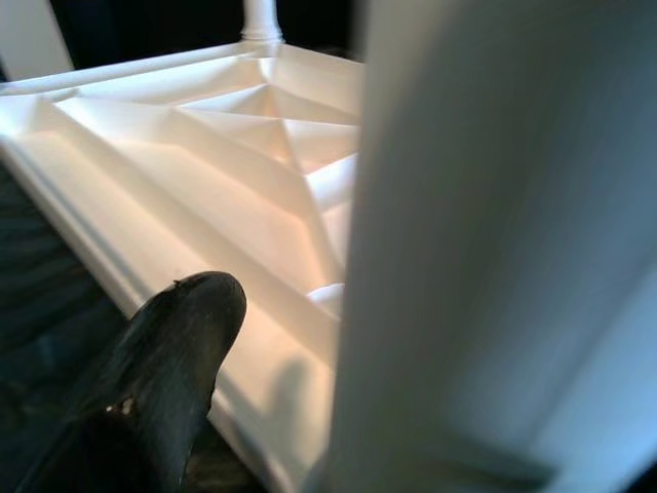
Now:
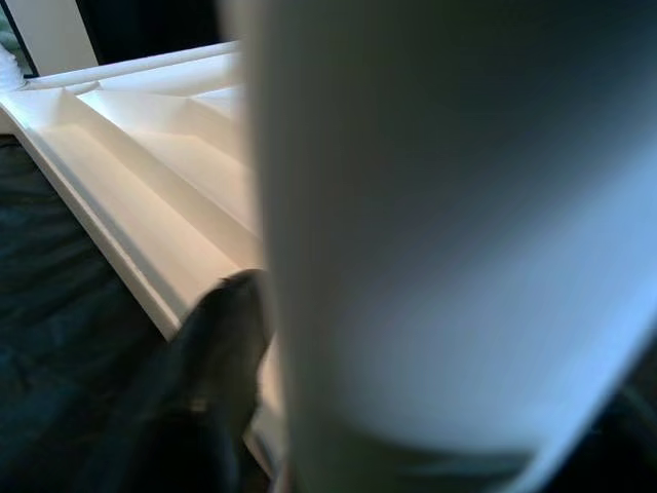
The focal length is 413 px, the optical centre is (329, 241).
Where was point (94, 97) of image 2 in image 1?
[73, 104]
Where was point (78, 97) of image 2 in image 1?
[56, 104]
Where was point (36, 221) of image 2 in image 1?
[16, 235]
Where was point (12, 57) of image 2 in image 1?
out of view
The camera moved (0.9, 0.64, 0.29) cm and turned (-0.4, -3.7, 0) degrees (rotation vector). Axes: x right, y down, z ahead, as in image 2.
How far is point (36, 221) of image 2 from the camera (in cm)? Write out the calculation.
Match in image 1: (16, 235)
Lens distortion: small
Without the rotation = (16, 235) rotated by (0.4, 3.7, 0) degrees = (56, 232)
Parallax in x = 56 - 36 = 20 px
Pixels from centre = 56 - 329 = -273 px
Depth = (focal length · move right - pixels from centre · move ahead) / parallax = (413 · 0.9 - (-273) · 0.29) / 20 = (371.7 - (-79.17)) / 20 = 450.87 / 20 = 22.5 cm
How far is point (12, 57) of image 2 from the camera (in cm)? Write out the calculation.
Match in image 1: out of view, so can't triangulate
Estimated depth ≈ 35.3 cm
